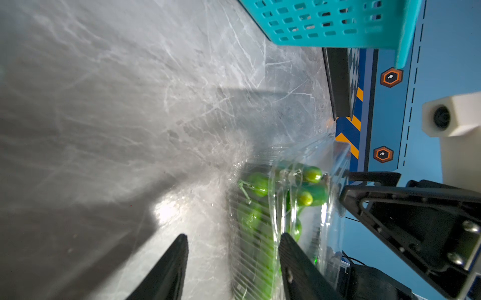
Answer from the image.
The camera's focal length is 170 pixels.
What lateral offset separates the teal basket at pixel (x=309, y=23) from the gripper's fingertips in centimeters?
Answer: 6 right
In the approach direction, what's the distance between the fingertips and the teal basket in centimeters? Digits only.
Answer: 9
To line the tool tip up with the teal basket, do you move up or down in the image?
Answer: up
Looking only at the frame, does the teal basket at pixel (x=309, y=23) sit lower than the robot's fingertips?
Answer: no
